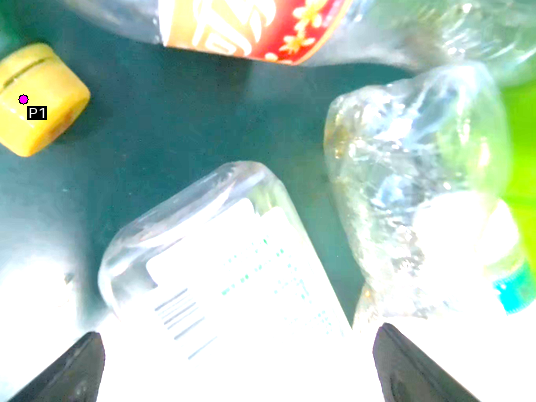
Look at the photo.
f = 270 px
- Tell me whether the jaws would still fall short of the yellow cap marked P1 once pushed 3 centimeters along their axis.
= No
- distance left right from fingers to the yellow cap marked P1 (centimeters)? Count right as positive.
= -6
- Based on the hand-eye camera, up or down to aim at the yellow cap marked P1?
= up
